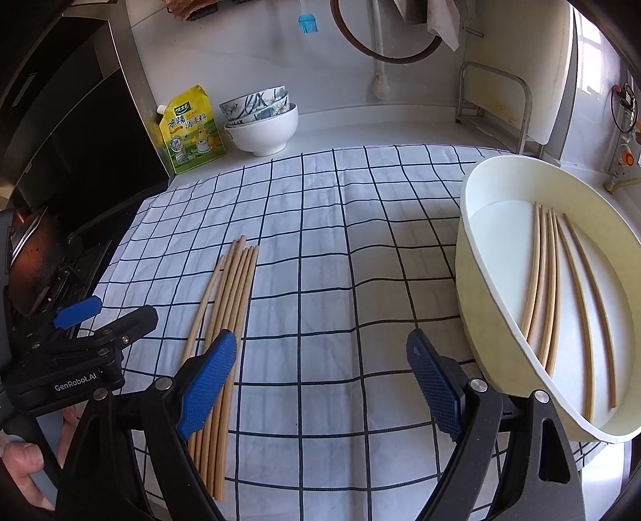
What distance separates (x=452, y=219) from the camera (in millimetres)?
245

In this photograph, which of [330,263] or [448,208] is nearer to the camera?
[330,263]

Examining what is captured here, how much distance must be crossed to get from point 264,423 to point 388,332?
0.373ft

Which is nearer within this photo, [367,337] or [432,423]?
[432,423]

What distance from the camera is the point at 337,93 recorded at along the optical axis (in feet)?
1.350

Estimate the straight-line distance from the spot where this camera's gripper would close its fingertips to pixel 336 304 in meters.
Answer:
0.074

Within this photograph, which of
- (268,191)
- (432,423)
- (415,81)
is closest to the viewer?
(432,423)

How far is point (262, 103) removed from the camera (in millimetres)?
311

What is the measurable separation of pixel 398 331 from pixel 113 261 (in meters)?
0.405

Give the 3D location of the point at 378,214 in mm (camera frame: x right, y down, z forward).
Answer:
(62, -65, 259)

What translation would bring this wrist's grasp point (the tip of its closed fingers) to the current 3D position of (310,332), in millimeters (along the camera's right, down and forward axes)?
(-10, 9, 60)

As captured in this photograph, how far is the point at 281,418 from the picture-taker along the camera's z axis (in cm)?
15.1

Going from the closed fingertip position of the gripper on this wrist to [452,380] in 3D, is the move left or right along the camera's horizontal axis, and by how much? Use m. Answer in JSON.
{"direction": "right", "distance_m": 0.044}

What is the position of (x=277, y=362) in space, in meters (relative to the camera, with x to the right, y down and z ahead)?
(-0.034, 0.068, 0.178)

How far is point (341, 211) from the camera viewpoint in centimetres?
27.4

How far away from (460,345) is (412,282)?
68 mm

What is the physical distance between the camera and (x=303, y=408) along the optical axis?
0.154 meters

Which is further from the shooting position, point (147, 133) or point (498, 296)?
point (147, 133)

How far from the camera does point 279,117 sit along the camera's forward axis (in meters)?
0.336

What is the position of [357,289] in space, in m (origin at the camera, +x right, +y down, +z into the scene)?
(0.030, 0.013, 0.206)

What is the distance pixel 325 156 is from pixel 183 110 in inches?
13.64

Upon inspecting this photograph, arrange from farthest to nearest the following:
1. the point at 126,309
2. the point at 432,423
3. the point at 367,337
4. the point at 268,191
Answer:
the point at 268,191, the point at 126,309, the point at 367,337, the point at 432,423

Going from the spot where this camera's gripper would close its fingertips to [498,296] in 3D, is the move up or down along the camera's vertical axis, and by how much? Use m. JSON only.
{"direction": "up", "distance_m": 0.025}

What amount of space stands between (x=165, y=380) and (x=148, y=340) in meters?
0.186

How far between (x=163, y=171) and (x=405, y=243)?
0.493m

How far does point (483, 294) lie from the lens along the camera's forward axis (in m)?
0.111

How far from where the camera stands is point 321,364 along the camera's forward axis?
172 mm
